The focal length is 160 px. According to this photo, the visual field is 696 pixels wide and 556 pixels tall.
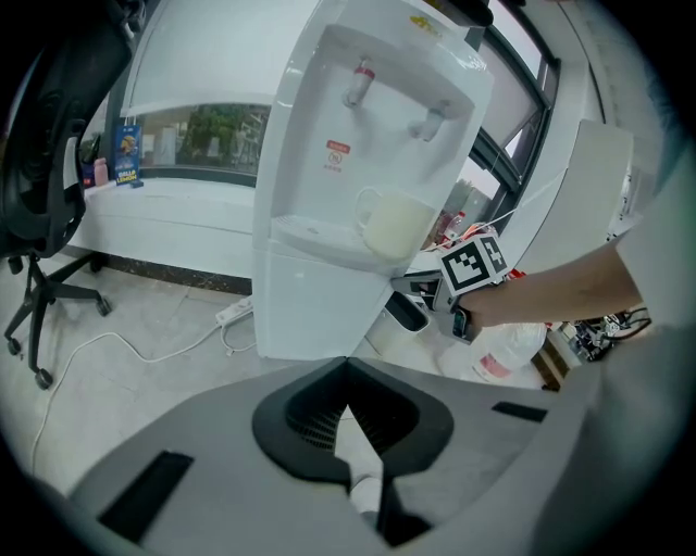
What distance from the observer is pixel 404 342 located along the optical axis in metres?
0.574

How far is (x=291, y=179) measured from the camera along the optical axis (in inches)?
8.41

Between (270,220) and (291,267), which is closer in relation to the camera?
(270,220)

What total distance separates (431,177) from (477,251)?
0.146 m

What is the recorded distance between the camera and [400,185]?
0.244m

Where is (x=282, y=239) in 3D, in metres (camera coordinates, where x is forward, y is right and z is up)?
(0.238, -0.099, 0.058)

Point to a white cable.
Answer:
(159, 359)

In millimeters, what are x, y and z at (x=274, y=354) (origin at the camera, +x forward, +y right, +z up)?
(458, -225, -241)

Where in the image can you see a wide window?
[184, 135]

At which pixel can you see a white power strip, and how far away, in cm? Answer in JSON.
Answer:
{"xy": [235, 311], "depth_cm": 51.9}

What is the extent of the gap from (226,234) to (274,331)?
0.374 meters

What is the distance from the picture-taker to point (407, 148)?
212 mm

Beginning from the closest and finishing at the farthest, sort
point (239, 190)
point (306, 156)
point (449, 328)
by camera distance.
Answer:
1. point (306, 156)
2. point (449, 328)
3. point (239, 190)

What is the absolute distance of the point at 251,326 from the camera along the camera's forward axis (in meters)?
0.530

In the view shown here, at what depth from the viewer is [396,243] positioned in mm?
221

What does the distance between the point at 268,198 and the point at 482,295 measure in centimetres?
33.1

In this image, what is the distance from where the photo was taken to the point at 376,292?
35.0cm

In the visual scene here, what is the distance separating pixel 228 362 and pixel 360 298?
45.3 cm

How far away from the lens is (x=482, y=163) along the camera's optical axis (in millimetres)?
752

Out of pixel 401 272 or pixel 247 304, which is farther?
pixel 247 304
